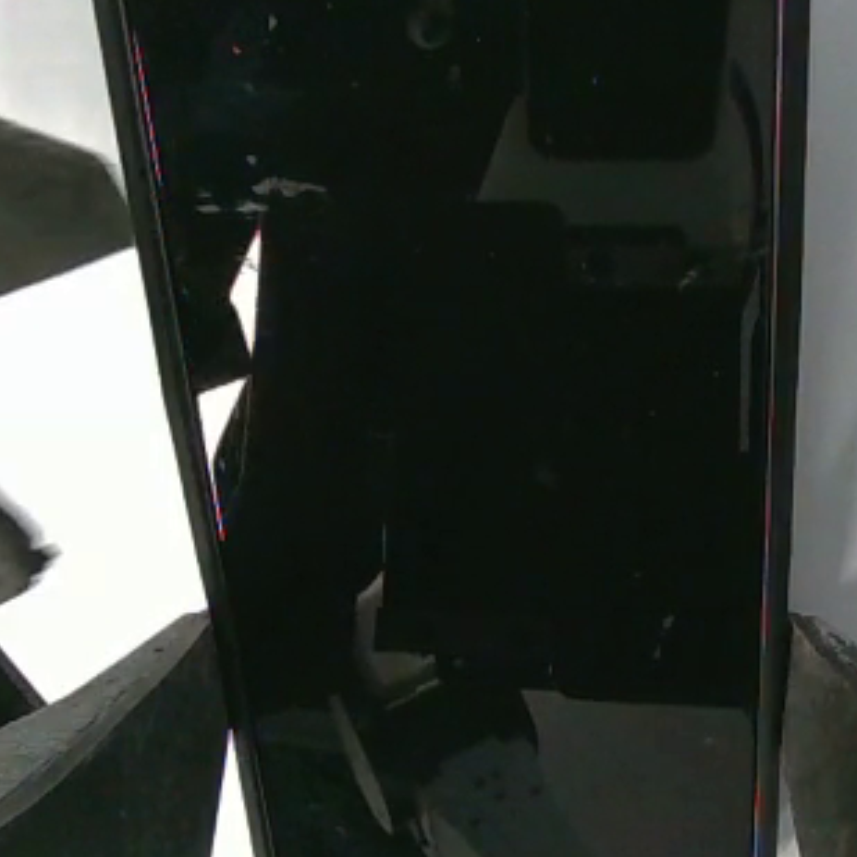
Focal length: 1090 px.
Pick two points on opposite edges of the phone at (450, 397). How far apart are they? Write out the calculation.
True size ≈ 7.5 cm
Edge pixels: (167, 397), (791, 397)
Size in pixels = 791 - 167 = 624 px
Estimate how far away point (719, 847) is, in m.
0.149
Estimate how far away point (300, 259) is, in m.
0.125
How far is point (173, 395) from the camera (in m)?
0.132
